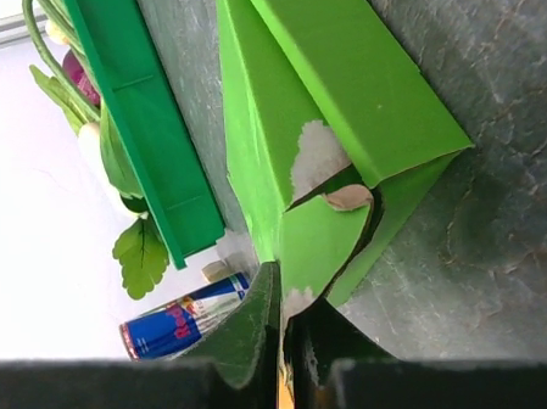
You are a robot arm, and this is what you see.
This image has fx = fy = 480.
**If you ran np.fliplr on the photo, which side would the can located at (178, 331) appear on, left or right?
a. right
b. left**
a.

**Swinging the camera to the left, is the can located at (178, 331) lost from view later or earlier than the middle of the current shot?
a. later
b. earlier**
a.

